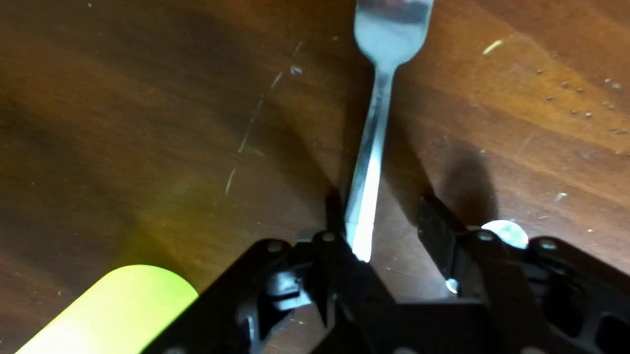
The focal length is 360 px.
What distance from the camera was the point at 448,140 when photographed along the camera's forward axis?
15.4cm

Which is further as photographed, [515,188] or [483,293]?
[515,188]

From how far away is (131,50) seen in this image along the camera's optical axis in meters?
0.141

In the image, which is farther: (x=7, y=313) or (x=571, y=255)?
(x=7, y=313)

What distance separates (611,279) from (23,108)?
0.219 meters

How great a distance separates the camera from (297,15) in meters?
0.135

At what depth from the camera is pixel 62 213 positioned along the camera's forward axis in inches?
6.76

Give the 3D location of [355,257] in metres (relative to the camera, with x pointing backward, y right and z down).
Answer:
(-0.107, 0.011, 0.023)

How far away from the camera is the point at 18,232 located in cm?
17.6

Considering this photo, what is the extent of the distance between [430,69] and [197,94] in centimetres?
9.4

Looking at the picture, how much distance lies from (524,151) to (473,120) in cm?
2.8

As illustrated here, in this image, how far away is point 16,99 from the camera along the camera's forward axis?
14.9 centimetres

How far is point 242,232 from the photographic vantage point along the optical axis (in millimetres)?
175

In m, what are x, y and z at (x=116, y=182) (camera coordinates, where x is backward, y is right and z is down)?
(-0.164, -0.091, 0.001)

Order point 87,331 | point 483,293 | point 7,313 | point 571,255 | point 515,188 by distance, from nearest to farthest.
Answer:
point 483,293 → point 571,255 → point 87,331 → point 515,188 → point 7,313

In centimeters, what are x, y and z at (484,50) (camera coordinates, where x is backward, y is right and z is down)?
(-13.8, 6.4, -4.9)

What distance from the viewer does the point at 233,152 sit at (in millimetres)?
158

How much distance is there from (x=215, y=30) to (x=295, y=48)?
3.1 cm

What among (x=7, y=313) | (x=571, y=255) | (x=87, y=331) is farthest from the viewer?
(x=7, y=313)

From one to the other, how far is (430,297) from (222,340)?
137mm

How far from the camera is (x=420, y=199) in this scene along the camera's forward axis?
6.50 inches

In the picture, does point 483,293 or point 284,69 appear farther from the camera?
point 284,69
